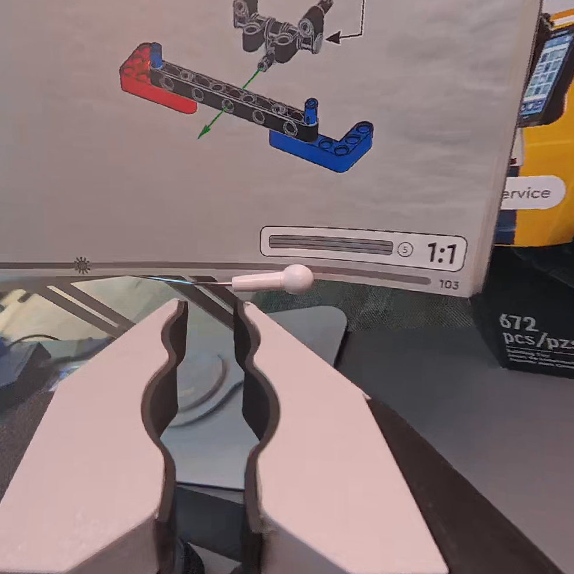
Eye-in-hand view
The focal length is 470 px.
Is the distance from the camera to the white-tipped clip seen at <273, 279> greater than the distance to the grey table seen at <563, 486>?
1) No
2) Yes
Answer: 1
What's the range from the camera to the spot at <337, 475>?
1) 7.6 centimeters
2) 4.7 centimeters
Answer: 1
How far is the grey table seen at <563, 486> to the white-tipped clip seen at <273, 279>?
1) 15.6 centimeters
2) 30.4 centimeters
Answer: 1
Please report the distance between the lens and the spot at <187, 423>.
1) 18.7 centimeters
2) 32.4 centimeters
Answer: 2
